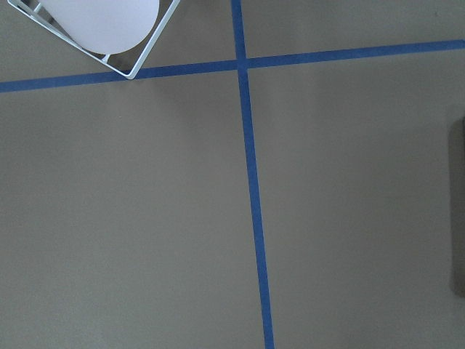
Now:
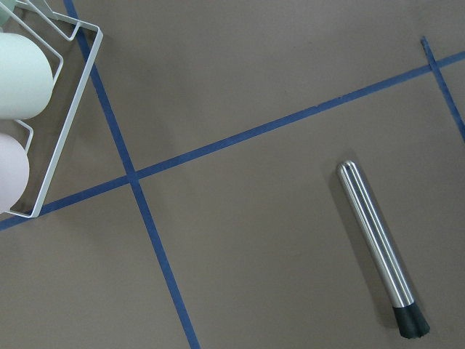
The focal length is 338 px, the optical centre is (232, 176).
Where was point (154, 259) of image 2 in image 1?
[242, 159]
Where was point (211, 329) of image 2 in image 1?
[281, 245]
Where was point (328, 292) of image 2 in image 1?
[410, 244]
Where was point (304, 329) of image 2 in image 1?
[374, 272]
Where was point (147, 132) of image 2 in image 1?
[270, 17]
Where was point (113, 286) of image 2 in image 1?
[194, 174]
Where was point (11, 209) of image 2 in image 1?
[108, 62]
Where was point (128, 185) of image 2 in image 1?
[236, 71]
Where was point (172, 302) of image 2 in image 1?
[249, 207]
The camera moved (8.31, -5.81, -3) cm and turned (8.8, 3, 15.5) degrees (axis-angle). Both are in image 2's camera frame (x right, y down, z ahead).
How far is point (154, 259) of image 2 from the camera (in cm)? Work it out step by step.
Match in image 1: (242, 159)
Lens distortion: small
Corrected for the turn = (242, 159) rotated by (-8.8, -3, -15.5) degrees = (227, 211)
Disparity in x = 227 − 154 = 73 px
Pixels from centre = 227 − 232 = -5 px
Depth = (focal length × move right − pixels from centre × move ahead) / disparity = (338 × 8.31 − (-5) × (-3)) / 73 = (2808.78 − 15) / 73 = 2793.78 / 73 = 38.3 cm
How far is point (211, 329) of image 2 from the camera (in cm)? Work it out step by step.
Match in image 1: (281, 245)
Lens distortion: small
Corrected for the turn = (281, 245) rotated by (-8.8, -3, -15.5) degrees = (289, 286)
Disparity in x = 289 − 211 = 78 px
Pixels from centre = 289 − 232 = 57 px
Depth = (focal length × move right − pixels from centre × move ahead) / disparity = (338 × 8.31 − 57 × (-3)) / 78 = (2808.78 − (-171)) / 78 = 2979.78 / 78 = 38.2 cm
